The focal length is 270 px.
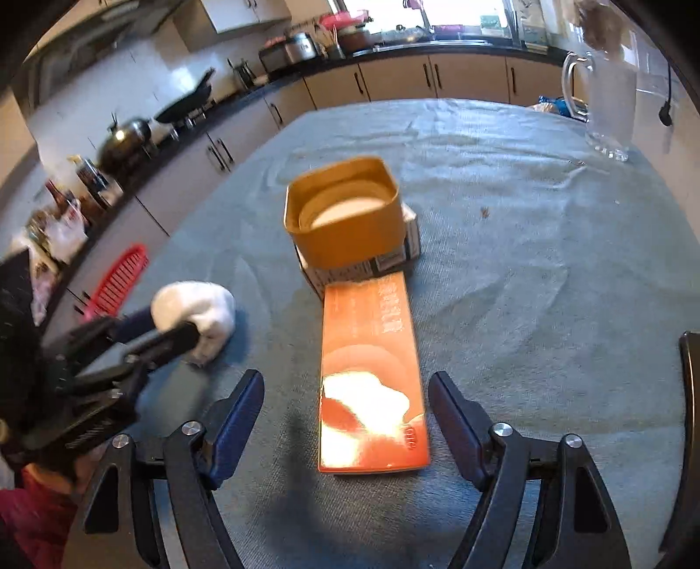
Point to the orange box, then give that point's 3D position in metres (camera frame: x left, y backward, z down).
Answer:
[372, 381], at (-0.012, -0.115, 0.035)

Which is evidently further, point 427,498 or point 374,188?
point 374,188

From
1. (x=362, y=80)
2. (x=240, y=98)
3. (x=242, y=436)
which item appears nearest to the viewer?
(x=242, y=436)

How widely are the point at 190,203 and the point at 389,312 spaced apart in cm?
103.5

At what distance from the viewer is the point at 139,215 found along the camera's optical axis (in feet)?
2.261

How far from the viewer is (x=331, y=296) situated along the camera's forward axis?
0.151 m

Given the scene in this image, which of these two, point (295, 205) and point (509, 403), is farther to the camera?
point (295, 205)

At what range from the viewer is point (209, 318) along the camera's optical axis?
0.151 m

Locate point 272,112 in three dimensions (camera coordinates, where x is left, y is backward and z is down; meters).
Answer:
(0.363, -1.063, -0.950)

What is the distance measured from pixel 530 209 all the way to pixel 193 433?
0.257 m

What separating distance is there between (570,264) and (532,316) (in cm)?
6.0

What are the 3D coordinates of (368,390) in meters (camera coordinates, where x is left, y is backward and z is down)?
(-0.010, -0.113, 0.039)

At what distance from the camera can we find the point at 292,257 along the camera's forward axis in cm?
21.5

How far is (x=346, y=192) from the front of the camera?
0.168 meters

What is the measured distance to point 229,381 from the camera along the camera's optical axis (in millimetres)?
164

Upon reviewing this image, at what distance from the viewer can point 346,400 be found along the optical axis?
0.113 meters

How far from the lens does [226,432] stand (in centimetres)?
7.4

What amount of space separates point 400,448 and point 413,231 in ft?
0.406
